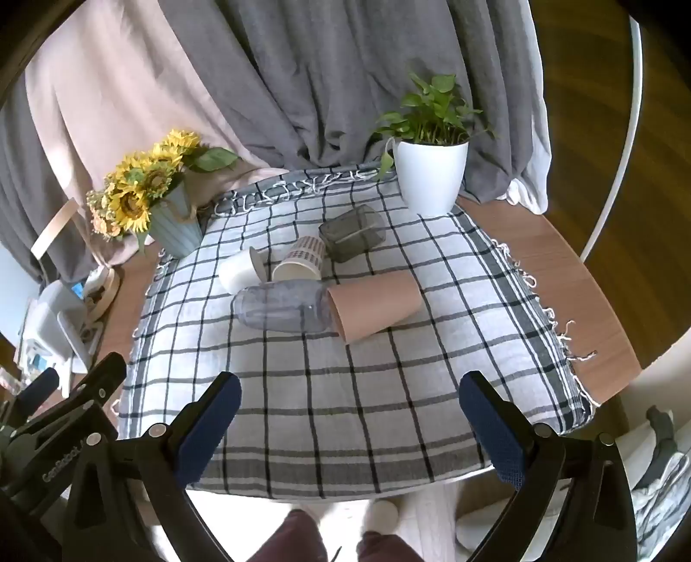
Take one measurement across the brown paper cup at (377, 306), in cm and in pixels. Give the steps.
Actual size ≈ 6.6 cm
Opposite edges: (369, 276), (383, 329)
Size in pixels = sqrt((383 - 369)^2 + (329 - 276)^2) = 55 px
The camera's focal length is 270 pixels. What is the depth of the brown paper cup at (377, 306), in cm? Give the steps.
Distance from the camera = focal length * actual size / size in pixels = 270 * 6.6 / 55 = 32.4 cm
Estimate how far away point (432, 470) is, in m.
0.231
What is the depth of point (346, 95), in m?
0.395
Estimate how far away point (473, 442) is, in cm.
24.0
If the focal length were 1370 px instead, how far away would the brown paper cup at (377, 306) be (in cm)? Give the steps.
Distance from the camera = focal length * actual size / size in pixels = 1370 * 6.6 / 55 = 164.4 cm
